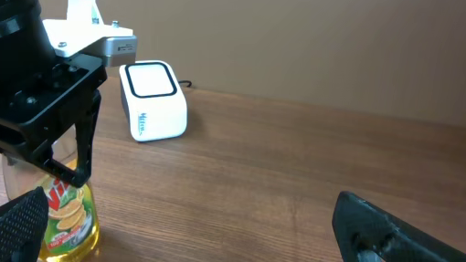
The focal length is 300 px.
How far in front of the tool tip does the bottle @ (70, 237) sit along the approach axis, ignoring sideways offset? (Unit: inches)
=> ~3.8 in
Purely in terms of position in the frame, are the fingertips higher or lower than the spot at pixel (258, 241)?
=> Higher
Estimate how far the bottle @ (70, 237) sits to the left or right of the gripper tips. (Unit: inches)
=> Left 3.8 in
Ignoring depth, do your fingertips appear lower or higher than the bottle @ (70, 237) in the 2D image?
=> Higher
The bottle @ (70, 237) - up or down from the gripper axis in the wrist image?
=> Down
